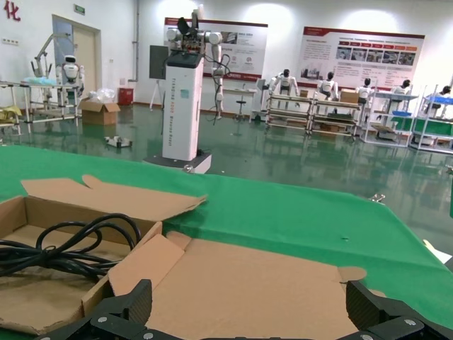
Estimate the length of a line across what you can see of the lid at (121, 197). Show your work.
Real size ≈ 31.2 cm
Edges: (23, 180), (189, 210)
Size in pixels = √((189 − 23)² + (210 − 180)²) = 169 px
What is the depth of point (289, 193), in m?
0.718
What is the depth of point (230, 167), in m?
3.514
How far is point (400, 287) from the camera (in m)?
0.413
